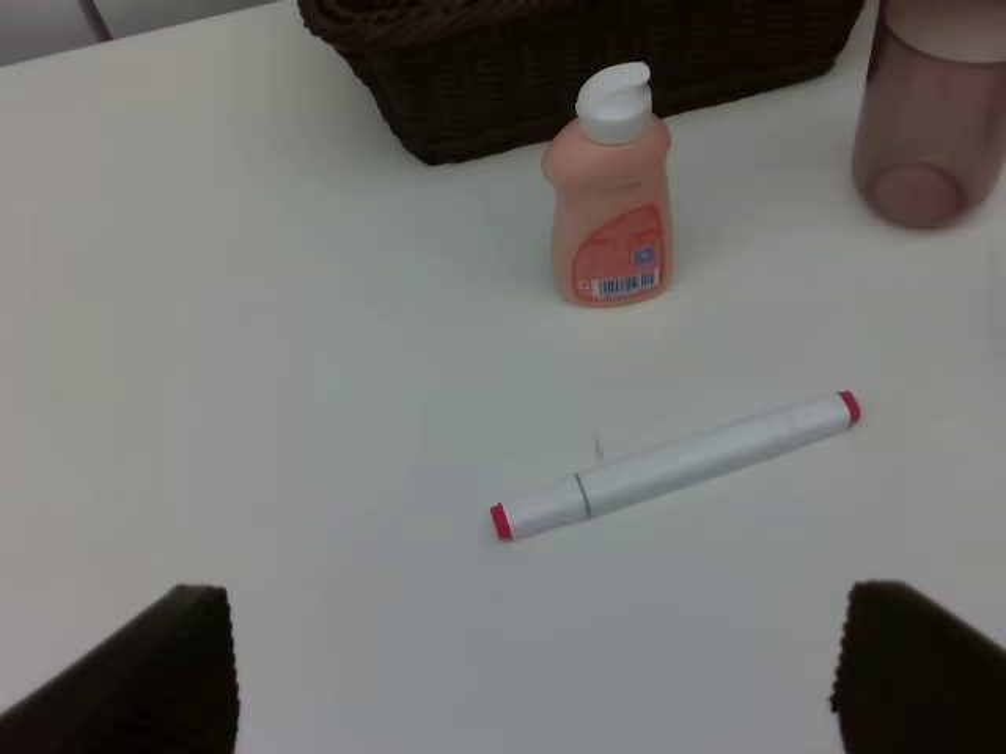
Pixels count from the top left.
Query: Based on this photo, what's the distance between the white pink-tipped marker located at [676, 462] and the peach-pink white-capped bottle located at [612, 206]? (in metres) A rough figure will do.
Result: 0.11 m
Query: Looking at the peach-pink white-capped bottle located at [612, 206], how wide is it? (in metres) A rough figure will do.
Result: 0.05 m
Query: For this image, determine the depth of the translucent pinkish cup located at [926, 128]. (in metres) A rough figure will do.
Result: 0.41 m
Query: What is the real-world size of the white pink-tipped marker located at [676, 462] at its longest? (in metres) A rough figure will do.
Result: 0.16 m
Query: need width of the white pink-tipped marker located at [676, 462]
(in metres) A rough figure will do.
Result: 0.02 m
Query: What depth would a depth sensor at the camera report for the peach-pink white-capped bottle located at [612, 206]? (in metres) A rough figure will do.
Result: 0.40 m
